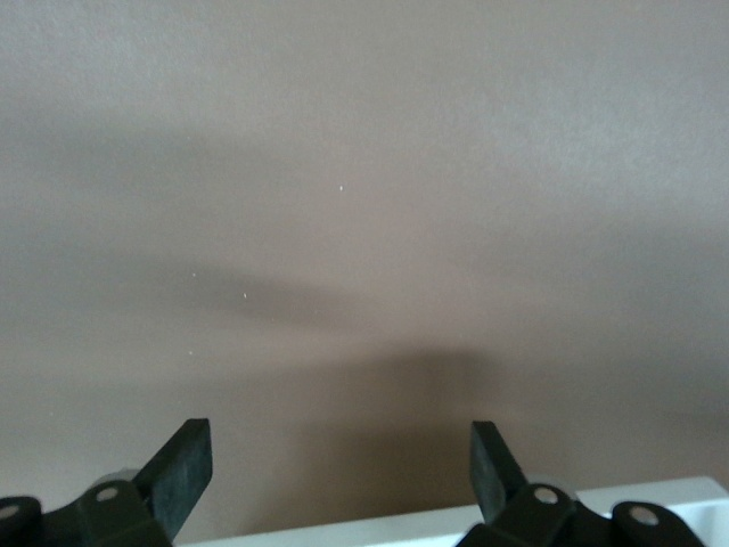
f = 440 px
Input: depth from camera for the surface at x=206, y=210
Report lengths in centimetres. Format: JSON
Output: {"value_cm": 27.7}
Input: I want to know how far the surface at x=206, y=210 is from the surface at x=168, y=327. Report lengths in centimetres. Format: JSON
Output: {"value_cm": 8.7}
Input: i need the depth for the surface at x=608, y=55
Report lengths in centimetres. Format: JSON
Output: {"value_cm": 24.9}
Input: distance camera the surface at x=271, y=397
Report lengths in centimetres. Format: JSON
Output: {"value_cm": 31.5}
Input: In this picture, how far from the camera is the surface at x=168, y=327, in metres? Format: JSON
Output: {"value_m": 0.300}
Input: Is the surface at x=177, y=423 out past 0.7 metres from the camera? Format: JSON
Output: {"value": false}
